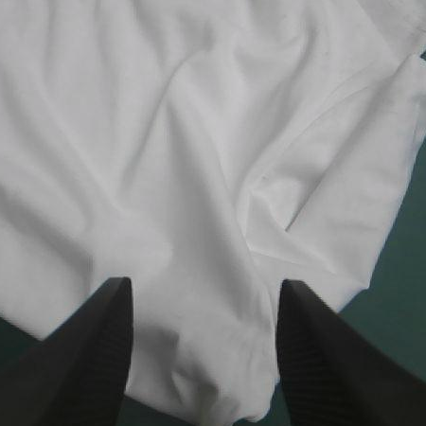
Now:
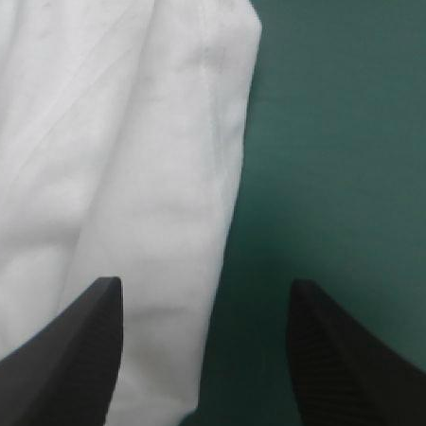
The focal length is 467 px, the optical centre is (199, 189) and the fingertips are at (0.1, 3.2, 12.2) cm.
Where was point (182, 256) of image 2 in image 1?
[382, 199]
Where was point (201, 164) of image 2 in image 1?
[403, 154]
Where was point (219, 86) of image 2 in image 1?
[420, 117]
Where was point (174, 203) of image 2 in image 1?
[385, 170]
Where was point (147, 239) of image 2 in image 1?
[365, 184]
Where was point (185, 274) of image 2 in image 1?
[381, 209]
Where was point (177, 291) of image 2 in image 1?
[375, 218]
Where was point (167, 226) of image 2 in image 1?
[378, 181]
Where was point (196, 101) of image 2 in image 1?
[406, 121]
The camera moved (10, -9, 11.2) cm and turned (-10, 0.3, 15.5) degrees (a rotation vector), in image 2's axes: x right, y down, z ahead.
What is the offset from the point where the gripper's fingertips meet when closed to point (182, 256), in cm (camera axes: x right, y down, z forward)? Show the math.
Same point in image 1: (382, 199)
Lens distortion: small
With the camera's turn undone = (382, 199) rotated by (10, -0.3, -15.5) degrees = (368, 68)
Disparity in y = 68 - 256 = -188 px
Pixels from centre = 68 - 189 = -121 px
Depth = (focal length * move down - pixels from centre * move ahead) / disparity = (467 * (-9) - (-121) * 11.2) / (-188) = (-4203 - (-1355.2)) / (-188) = -2847.8 / (-188) = 15.1 cm
Right of the camera = (x - centre x) * depth / focal length = (182 - 199) * 15.1 / 467 = -0.5 cm
Down from the camera = (y - centre y) * depth / focal length = (256 - 189) * 15.1 / 467 = 2.2 cm
Offset = (right, down, depth) - fingertips = (-0.5, 2.2, 15.1) - (0.1, 3.2, 12.2) = (-0.6, -1.0, 2.9) cm
Between the fingers? no
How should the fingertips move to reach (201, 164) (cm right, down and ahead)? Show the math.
Same point in image 1: (403, 154)
Lens distortion: small
With the camera's turn undone = (403, 154) rotated by (10, -0.3, -15.5) degrees = (379, 15)
Disparity in x = 379 - 201 = 178 px
Pixels from centre = 379 - 199 = 180 px
Depth = (focal length * move right - pixels from centre * move ahead) / disparity = (467 * 10 - 180 * 11.2) / 178 = (4670 - 2016) / 178 = 2654 / 178 = 14.9 cm
Right of the camera = (x - centre x) * depth / focal length = (201 - 199) * 14.9 / 467 = 0.1 cm
Down from the camera = (y - centre y) * depth / focal length = (164 - 189) * 14.9 / 467 = -0.8 cm
Offset = (right, down, depth) - fingertips = (0.1, -0.8, 14.9) - (0.1, 3.2, 12.2) = (0.0, -4.0, 2.7) cm
Between the fingers? no
